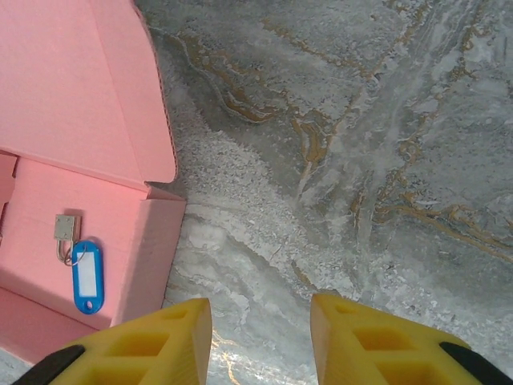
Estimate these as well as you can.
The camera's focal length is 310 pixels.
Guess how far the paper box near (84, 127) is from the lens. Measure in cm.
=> 15.0 centimeters
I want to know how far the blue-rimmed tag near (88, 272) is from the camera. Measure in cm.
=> 20.9 centimeters
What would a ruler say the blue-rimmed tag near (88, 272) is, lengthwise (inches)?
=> 1.9 inches
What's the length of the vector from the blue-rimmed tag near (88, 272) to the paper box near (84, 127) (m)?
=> 0.108 meters
